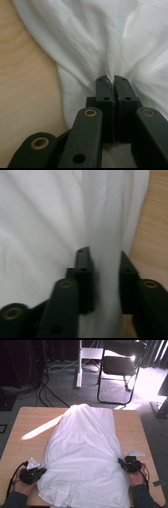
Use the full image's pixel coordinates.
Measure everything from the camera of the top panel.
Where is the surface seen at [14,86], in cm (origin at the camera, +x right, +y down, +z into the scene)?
(-5.2, 0.2, 11.9)

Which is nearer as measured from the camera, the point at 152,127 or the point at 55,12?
the point at 152,127

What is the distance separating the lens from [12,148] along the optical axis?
0.101 meters

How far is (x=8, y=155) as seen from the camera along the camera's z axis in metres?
0.099

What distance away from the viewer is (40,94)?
0.116 m

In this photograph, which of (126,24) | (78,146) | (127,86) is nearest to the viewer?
(78,146)

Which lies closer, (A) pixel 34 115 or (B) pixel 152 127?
(B) pixel 152 127

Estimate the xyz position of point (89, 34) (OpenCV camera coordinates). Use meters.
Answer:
(0.005, -0.039, 0.121)

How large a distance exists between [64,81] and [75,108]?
0.065 ft

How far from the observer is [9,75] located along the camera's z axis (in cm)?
12.2

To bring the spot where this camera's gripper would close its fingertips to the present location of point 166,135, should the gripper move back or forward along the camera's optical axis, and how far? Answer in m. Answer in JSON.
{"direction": "back", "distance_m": 0.057}

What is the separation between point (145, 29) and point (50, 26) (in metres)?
0.084

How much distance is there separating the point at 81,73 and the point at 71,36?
1.23 inches

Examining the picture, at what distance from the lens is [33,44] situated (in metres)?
0.125

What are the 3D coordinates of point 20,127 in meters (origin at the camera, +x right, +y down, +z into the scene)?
(-0.043, 0.029, 0.107)

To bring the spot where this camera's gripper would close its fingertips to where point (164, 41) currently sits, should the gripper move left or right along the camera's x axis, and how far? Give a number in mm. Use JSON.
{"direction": "right", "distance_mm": 55}

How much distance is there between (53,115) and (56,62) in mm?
37

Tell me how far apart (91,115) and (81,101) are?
28 mm

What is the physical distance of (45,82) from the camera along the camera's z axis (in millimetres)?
120

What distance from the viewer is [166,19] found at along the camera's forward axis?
146 mm

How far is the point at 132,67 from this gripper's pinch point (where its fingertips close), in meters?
0.029

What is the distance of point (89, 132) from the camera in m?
0.061

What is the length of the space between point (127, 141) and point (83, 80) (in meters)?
0.047

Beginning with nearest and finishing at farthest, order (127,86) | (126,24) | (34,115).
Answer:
1. (127,86)
2. (34,115)
3. (126,24)

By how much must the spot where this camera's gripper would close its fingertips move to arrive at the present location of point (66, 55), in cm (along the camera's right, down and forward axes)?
(-3.2, -2.9, 0.2)

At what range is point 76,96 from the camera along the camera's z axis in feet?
0.324

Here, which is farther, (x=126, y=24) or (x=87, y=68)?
(x=126, y=24)
